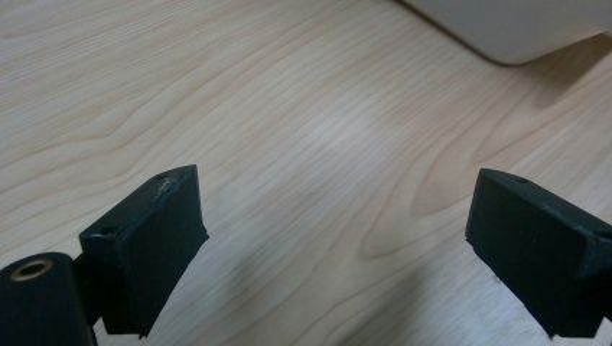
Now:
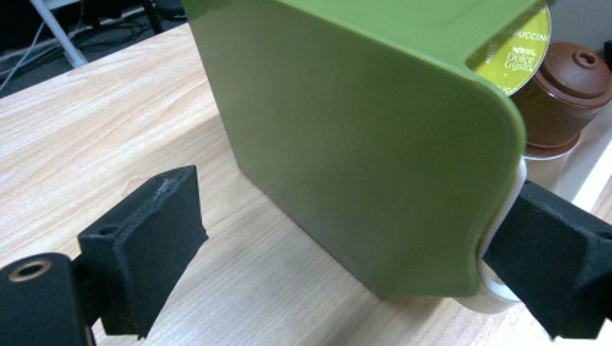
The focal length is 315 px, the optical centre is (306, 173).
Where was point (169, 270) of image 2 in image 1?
on the gripper
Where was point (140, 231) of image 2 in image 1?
on the gripper
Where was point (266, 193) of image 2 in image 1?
out of view
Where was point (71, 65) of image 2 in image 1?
out of view
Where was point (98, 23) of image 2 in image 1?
out of view
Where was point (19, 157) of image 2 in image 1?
out of view
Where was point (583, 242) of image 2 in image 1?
on the gripper
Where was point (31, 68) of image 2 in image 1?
out of view
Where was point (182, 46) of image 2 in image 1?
out of view
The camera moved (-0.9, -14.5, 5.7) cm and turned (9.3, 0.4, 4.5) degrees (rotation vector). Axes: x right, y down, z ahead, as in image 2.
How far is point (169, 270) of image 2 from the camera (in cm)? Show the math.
Match in image 1: it moves with the camera, so can't triangulate
Depth by eye ≈ 7.8 cm
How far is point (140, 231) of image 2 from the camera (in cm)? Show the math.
Match in image 1: it moves with the camera, so can't triangulate
Depth by eye ≈ 6.7 cm
